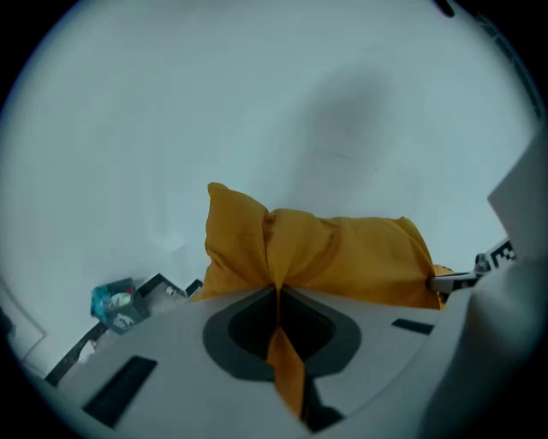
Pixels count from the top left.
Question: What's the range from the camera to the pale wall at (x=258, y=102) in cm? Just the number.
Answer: 33.7

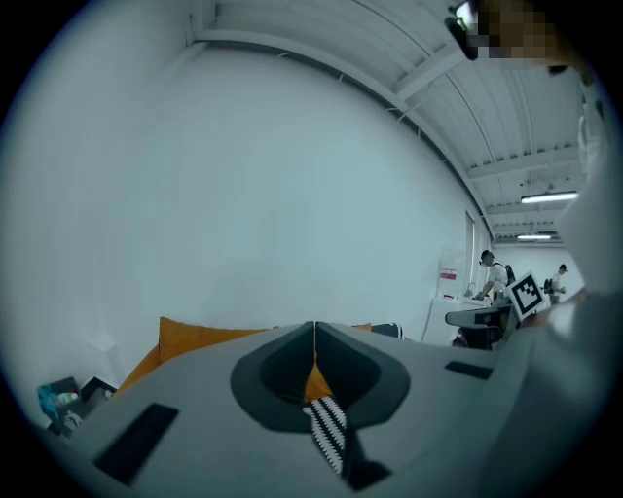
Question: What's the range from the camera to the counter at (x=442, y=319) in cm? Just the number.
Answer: 106.1

